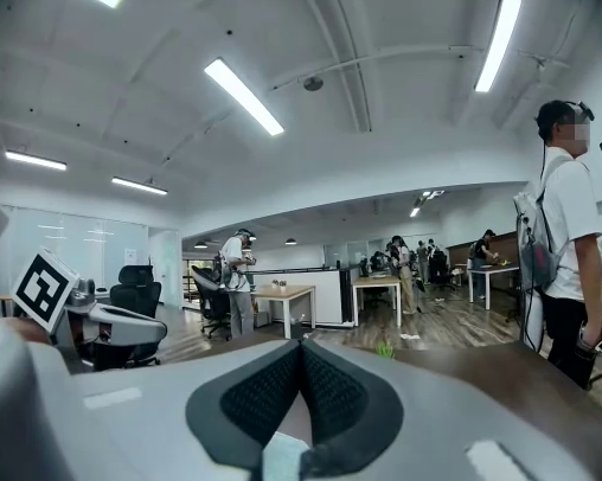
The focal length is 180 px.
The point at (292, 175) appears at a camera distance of 11 ft.
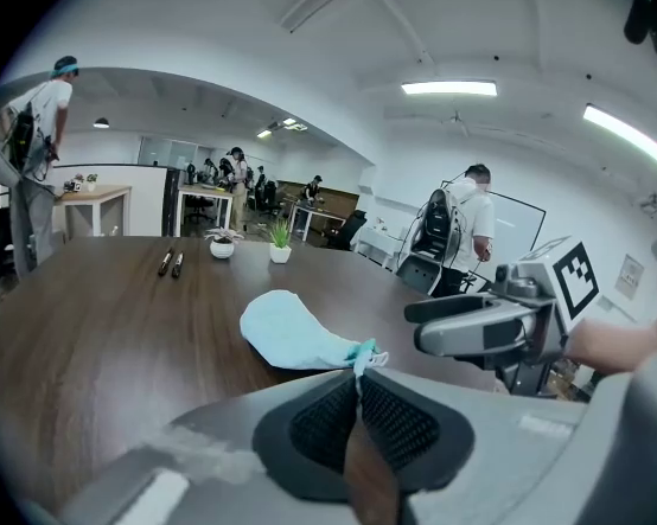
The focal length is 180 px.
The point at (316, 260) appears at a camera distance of 2 ft.
